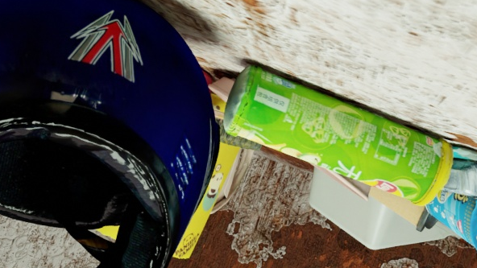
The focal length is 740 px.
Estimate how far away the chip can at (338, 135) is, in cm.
71.9
